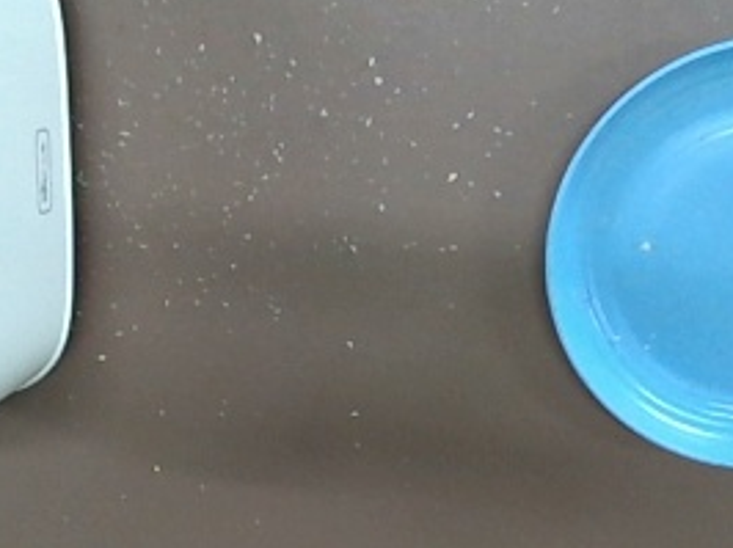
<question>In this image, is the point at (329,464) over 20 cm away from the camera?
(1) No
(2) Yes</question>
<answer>2</answer>
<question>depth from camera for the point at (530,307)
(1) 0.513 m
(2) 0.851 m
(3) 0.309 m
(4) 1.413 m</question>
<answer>1</answer>
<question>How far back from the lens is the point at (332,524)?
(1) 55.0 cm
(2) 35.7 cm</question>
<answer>1</answer>
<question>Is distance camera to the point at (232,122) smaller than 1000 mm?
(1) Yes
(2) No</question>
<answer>1</answer>
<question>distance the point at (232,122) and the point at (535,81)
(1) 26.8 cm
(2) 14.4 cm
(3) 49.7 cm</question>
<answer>2</answer>
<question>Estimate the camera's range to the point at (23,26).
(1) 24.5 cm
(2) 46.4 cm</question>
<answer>2</answer>
